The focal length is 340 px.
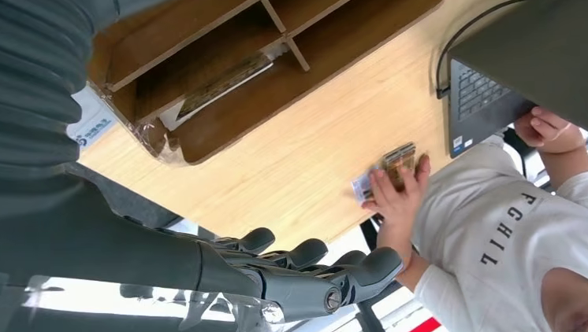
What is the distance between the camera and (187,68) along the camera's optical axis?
0.220 m

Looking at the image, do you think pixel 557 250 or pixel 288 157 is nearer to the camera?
pixel 288 157

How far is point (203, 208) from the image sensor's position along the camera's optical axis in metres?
0.460

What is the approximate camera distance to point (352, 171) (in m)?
0.538

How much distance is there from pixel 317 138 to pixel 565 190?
702 mm

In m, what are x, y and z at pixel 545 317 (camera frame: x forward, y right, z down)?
(0.636, 0.496, 0.299)

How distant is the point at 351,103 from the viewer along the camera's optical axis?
43.6 cm

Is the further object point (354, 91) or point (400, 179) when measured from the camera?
point (400, 179)

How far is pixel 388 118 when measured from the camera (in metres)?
0.487

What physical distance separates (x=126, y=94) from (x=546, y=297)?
0.807 meters

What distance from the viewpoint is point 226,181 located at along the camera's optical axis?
442mm

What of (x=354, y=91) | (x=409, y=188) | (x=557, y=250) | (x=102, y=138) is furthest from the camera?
(x=557, y=250)

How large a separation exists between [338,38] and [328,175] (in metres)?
0.311

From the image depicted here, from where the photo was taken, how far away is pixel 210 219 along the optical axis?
18.89 inches

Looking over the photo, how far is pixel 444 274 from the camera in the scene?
2.485 ft

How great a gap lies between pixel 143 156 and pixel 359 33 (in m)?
0.261

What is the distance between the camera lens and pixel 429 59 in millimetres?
438

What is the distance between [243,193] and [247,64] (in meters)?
0.294

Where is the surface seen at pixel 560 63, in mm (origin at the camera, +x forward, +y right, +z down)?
(341, 277, -107)

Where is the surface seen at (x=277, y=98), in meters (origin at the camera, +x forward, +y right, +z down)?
(0.219, -0.010, -0.043)

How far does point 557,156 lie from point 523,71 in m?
0.620

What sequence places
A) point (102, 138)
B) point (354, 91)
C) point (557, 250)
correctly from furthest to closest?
point (557, 250) → point (354, 91) → point (102, 138)

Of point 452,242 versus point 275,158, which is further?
point 452,242
